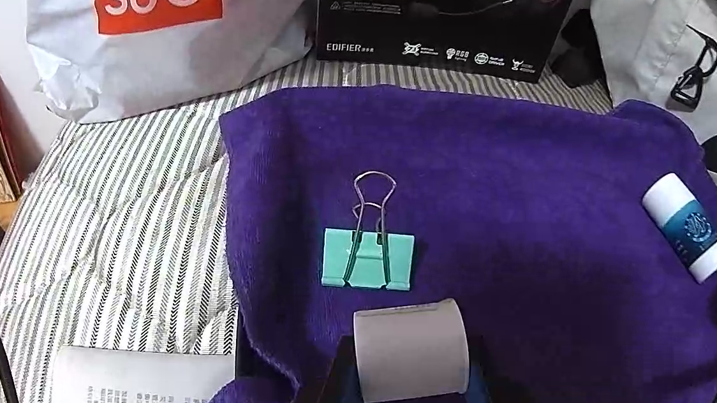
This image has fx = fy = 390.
**For a loop over y counting down from height-1 in top-left-origin pixel coordinates, which is reached first, the green binder clip or the white tape roll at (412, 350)?**
the white tape roll

**If they were exactly equal in size, which would fill more of the frame: the green binder clip or the white tape roll?**
the white tape roll

